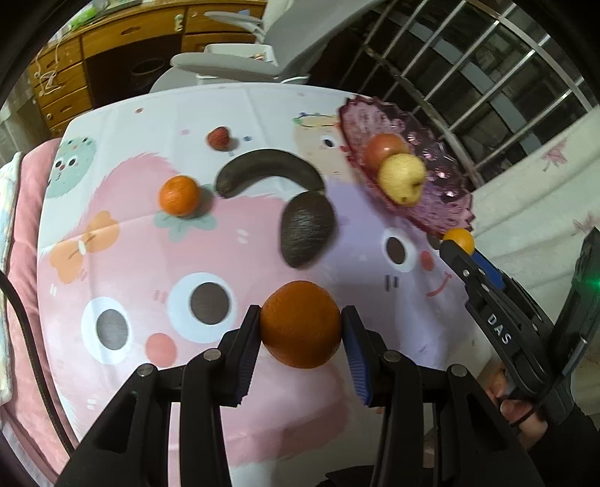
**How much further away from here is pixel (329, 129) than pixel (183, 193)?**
5.8 inches

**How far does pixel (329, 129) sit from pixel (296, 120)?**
2.3 inches

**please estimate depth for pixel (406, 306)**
10.9 inches

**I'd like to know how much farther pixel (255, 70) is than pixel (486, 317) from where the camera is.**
9.8 inches

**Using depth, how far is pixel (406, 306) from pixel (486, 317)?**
7.3 inches

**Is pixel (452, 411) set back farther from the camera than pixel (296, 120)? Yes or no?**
no

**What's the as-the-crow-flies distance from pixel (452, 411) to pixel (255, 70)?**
20.7 inches

